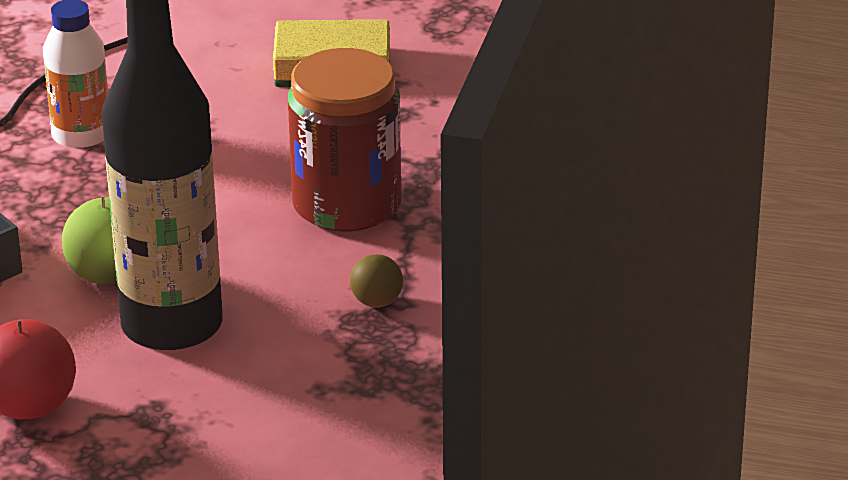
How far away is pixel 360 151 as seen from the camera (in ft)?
6.987

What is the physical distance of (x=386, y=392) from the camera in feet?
6.602

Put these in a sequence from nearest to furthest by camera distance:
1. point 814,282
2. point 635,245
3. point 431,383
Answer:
1. point 635,245
2. point 431,383
3. point 814,282

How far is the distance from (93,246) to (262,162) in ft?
0.722

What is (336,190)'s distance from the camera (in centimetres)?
214.8

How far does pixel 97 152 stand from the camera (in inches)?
89.46

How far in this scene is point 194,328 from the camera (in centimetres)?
205.1

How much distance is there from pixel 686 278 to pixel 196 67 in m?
0.472

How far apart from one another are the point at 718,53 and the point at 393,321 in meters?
0.350

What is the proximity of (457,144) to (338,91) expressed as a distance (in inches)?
31.53

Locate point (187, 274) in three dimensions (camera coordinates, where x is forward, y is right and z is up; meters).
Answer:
(2.021, -0.171, -0.025)

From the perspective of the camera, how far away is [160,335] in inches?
80.64

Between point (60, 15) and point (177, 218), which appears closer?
point (177, 218)

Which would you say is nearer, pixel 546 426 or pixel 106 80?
pixel 546 426

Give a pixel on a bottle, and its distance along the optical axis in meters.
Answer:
[75,76], 2.239 meters

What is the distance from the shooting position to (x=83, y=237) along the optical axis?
2.086m

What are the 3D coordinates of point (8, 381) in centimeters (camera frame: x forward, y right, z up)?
(195.0, -28.9, -9.9)

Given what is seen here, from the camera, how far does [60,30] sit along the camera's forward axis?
222.7 cm
